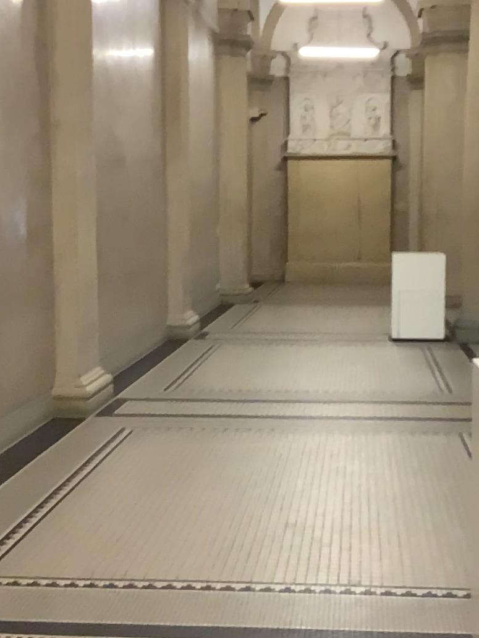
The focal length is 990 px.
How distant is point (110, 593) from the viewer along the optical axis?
3.94 m

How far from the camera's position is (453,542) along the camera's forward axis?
437cm

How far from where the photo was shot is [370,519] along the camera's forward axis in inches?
185

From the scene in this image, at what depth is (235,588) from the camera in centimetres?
395
